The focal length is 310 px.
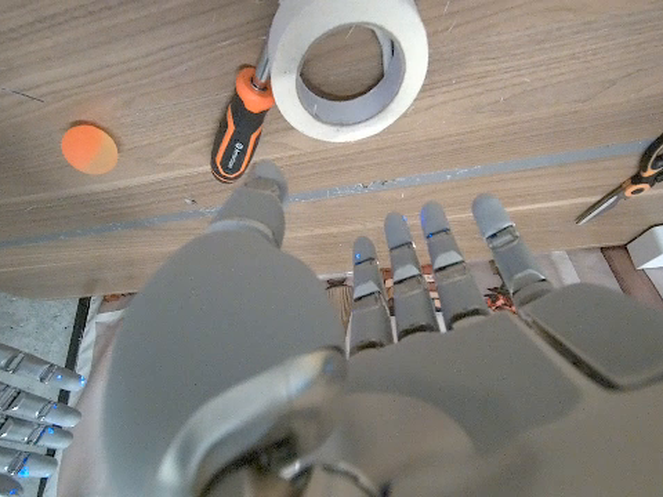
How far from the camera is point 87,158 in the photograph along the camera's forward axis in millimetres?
303

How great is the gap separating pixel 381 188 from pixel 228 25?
8.99 inches

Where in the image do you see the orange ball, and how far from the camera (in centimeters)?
(89, 148), 30.3 centimeters

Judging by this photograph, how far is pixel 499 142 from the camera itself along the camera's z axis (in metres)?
0.322

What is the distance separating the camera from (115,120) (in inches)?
12.10

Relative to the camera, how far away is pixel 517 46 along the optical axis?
235mm

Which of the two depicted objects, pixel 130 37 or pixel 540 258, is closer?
pixel 130 37

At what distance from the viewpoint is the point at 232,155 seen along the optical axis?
1.008 feet

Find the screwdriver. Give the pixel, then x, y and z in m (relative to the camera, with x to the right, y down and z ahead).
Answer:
(238,124), at (-0.082, -0.101, 0.281)

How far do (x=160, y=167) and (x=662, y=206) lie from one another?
674 millimetres

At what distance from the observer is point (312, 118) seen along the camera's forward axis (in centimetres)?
25.4

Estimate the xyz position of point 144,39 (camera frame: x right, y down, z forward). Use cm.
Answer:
(-13.8, -14.3, 24.0)

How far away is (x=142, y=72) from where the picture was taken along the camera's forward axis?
0.864 feet

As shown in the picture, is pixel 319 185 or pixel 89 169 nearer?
pixel 89 169

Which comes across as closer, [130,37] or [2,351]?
[130,37]

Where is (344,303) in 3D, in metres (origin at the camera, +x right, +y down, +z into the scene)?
(0.028, 0.101, 0.611)

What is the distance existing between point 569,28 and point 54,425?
0.518m

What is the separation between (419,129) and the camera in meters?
0.308

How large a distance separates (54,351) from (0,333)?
4.71 inches
